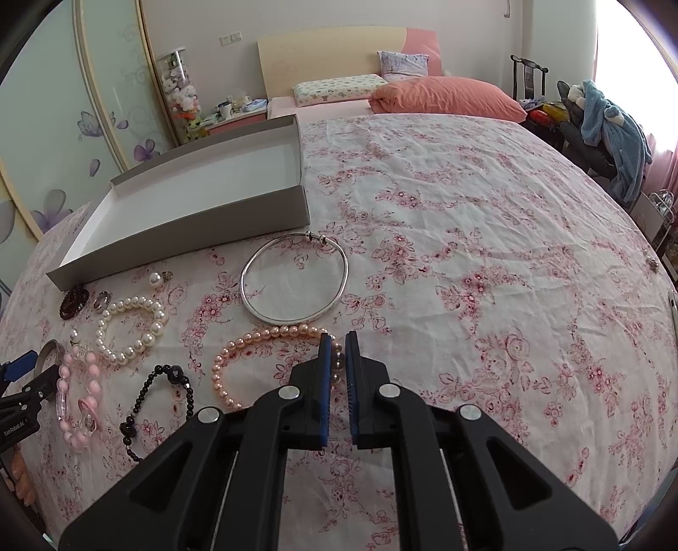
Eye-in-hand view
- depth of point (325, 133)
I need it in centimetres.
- 31.9 cm.
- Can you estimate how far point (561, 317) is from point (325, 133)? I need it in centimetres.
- 33.6 cm.
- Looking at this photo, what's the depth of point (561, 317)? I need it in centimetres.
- 12.1 cm.
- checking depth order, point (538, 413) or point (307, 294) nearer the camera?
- Point (538, 413).
